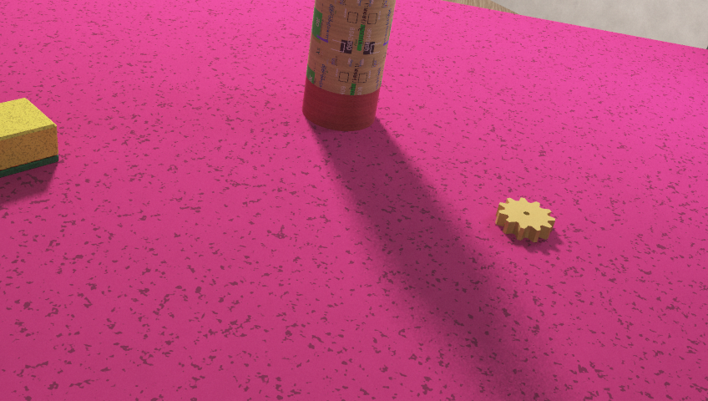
(1) How much farther into the scene does the surface at column 364, row 65 lie than the surface at column 707, row 368 in mm?
Solution: 184
(2) How far away does the gear at column 524, row 220 sit from the point where this was shot in mm?
Solution: 683
(3) How far apart, point to point, are the gear at column 524, row 220 and the surface at column 32, row 157 in mm?
Solution: 414
